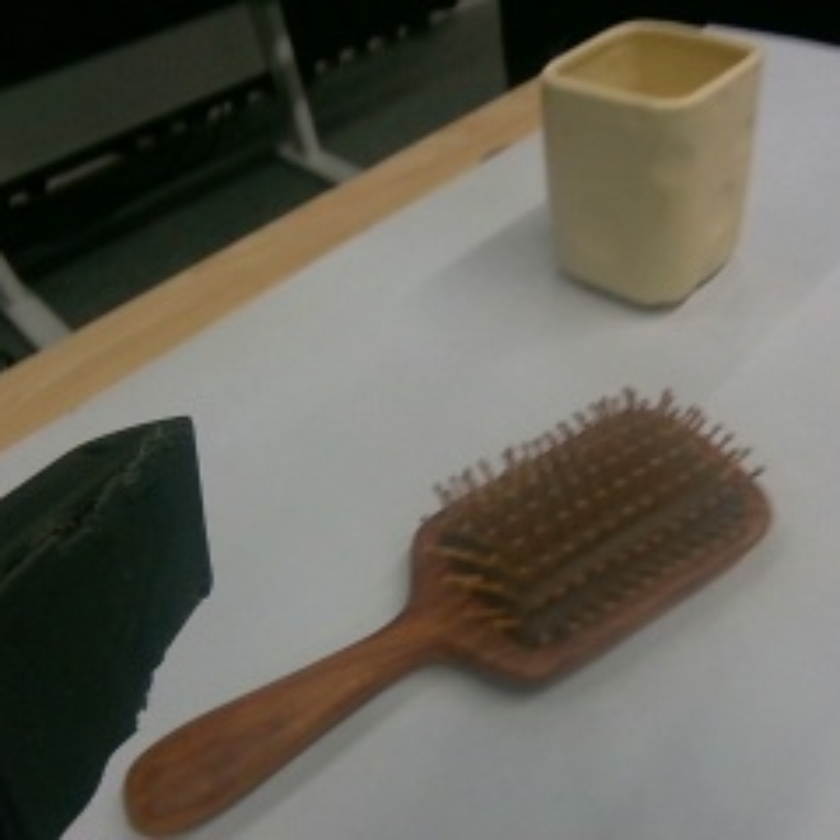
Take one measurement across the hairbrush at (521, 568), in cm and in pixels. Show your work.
Physical span: about 23.6 cm
Opposite edges: (128, 787), (737, 448)
Apparent span = sqrt((737 - 128)^2 + (787 - 448)^2) = 697 px
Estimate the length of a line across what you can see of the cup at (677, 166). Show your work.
Physical span: about 9.7 cm
Opposite edges: (549, 152), (747, 174)
Apparent span = sqrt((747 - 549)^2 + (174 - 152)^2) = 199 px
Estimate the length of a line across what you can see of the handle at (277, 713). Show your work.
Physical span: about 2.3 cm
Opposite edges: (262, 689), (302, 750)
Apparent span = sqrt((302 - 262)^2 + (750 - 689)^2) = 73 px
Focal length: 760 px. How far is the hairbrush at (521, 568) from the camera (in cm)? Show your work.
Depth = focal length * physical span / apparent span = 760 * 23.6 / 697 = 25.7 cm
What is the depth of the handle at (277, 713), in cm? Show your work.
Depth = focal length * physical span / apparent span = 760 * 2.3 / 73 = 23.9 cm
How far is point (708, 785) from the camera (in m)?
0.231
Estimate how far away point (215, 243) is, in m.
1.712
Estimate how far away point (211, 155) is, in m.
2.038
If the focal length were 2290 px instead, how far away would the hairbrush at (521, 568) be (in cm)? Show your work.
Depth = focal length * physical span / apparent span = 2290 * 23.6 / 697 = 77.5 cm
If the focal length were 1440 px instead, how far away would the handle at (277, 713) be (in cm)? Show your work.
Depth = focal length * physical span / apparent span = 1440 * 2.3 / 73 = 45.4 cm
